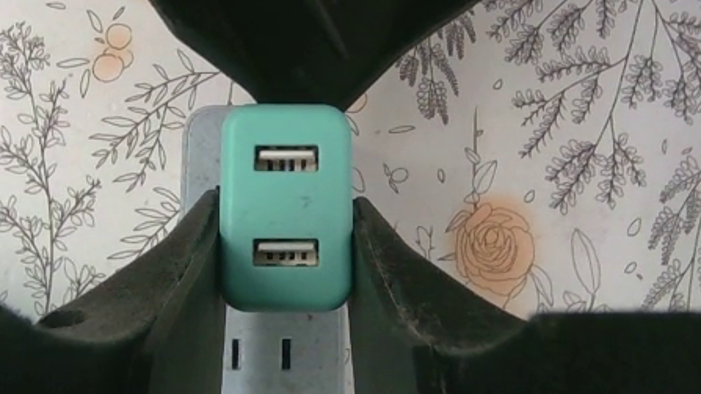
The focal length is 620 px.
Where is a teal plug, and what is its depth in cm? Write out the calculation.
Position in the image: (286, 206)
Edge pixels: (286, 105), (286, 310)
Size in pixels = 310 - 105 = 205 px
Actual size: about 3.9 cm
Distance from the camera = focal length * actual size / size in pixels = 620 * 3.9 / 205 = 11.8 cm
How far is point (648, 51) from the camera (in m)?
0.21
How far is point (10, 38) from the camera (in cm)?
19.1
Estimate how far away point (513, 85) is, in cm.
20.4
